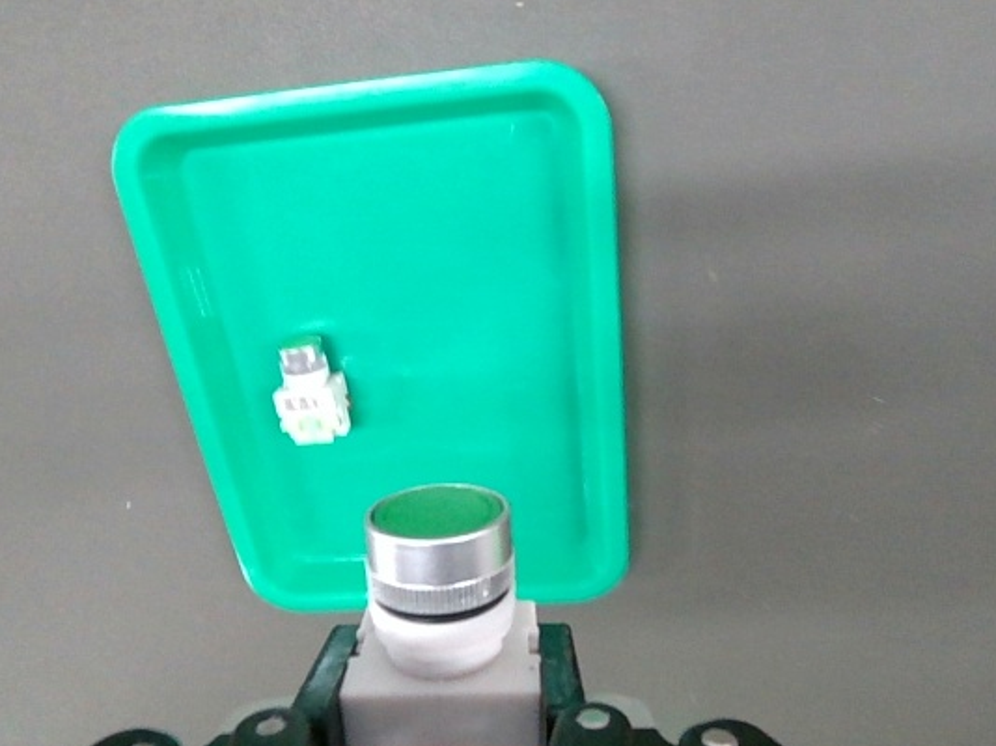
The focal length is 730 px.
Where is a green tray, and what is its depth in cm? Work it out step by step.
Location: (420, 221)
Opposite edges: (177, 376), (618, 323)
Apparent span = √((618 - 177)² + (376 - 323)²) = 444 px
Actual span ≈ 26.3 cm
Distance = focal length · actual span / apparent span = 730 · 26.3 / 444 = 43.2 cm
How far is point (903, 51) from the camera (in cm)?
35.5
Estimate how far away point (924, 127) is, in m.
0.370
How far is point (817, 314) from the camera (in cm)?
41.8
